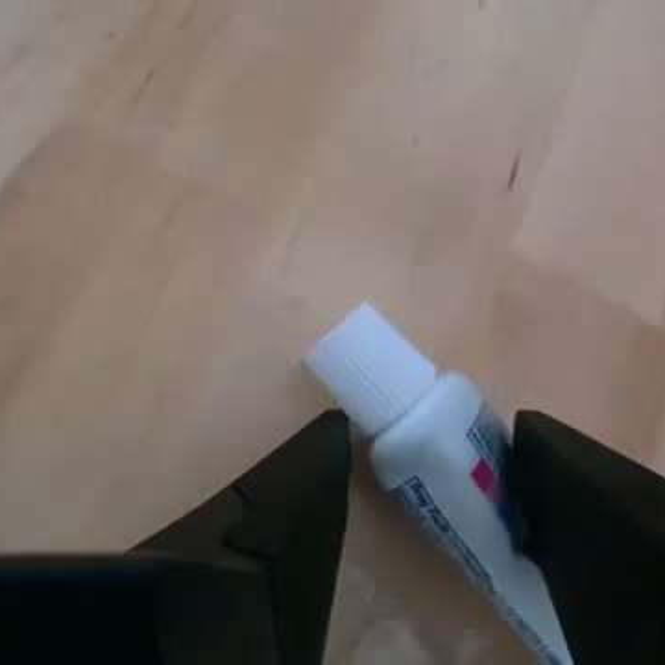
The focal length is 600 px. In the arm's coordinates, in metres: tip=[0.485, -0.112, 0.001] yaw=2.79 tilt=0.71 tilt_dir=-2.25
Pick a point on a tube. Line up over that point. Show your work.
Tube: at (436, 464)
Spot straight below the gripper: (435, 442)
Gap right in the picture: about -0.006 m
Gap up in the picture: about -0.007 m
Picture right, in the arm's axes = (cos(yaw), sin(yaw)) = (cos(2.79), sin(2.79)) = (-0.939, 0.344)
Picture up, in the arm's axes = (-sin(yaw), cos(yaw)) = (-0.344, -0.939)
Move = gap right * picture right + gap up * picture up = -0.006 * (-0.939, 0.344) + (-0.007) * (-0.344, -0.939) = (0.008, 0.005) m
Target = tip + move = (0.485, -0.112) + (0.008, 0.005) = (0.493, -0.107) m
Distance to move = sqrt(0.008^2 + 0.005^2) = 0.009 m
Lined up already (within 0.02 m)? 0.009 < 0.02, so yes
